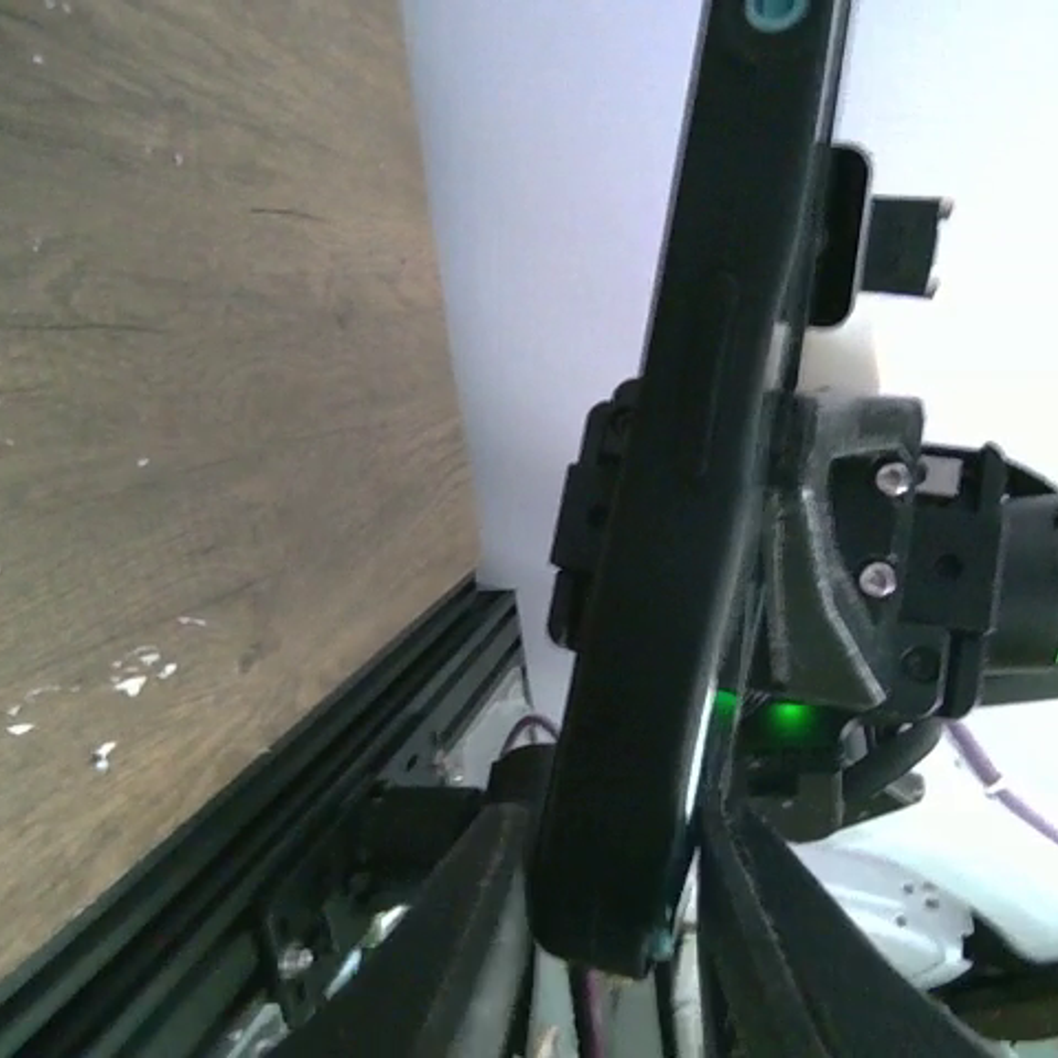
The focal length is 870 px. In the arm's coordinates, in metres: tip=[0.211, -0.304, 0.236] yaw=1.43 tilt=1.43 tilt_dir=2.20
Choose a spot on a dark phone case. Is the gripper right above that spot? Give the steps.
Dark phone case: at (748, 199)
Where the gripper would land: left of the image
Gap right in the image ≈ -0.025 m (as if seen from straight overhead; perspective puts the point's pixel right of the landing spot)
Gap up in the image ≈ 0.063 m
Image right, in the arm's axes = (cos(yaw), sin(yaw)) = (cos(1.43), sin(1.43)) = (0.140, 0.990)
Image up, in the arm's axes = (-sin(yaw), cos(yaw)) = (-0.990, 0.140)
Move = gap right * image right + gap up * image up = -0.025 * (0.140, 0.990) + 0.063 * (-0.990, 0.140) = (-0.066, -0.016) m
New position = tip + move = (0.211, -0.304) + (-0.066, -0.016) = (0.145, -0.320) m
Distance to move = sqrt((-0.066)^2 + (-0.016)^2) = 0.068 m
Lined up (within 0.02 m)? 0.068 >= 0.02, so no
